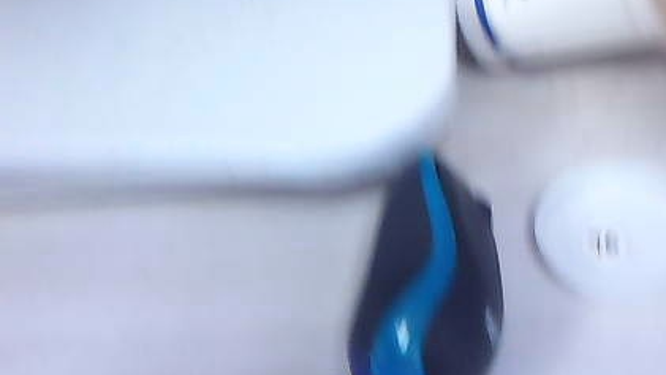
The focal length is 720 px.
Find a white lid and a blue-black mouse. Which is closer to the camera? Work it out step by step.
White lid: at (624, 233), depth ≈ 28.9 cm
Blue-black mouse: at (426, 328), depth ≈ 20.7 cm
Depths: 20.7 < 28.9
Closer to the camera: blue-black mouse
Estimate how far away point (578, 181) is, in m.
0.311
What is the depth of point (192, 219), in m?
0.321
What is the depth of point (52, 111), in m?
0.304
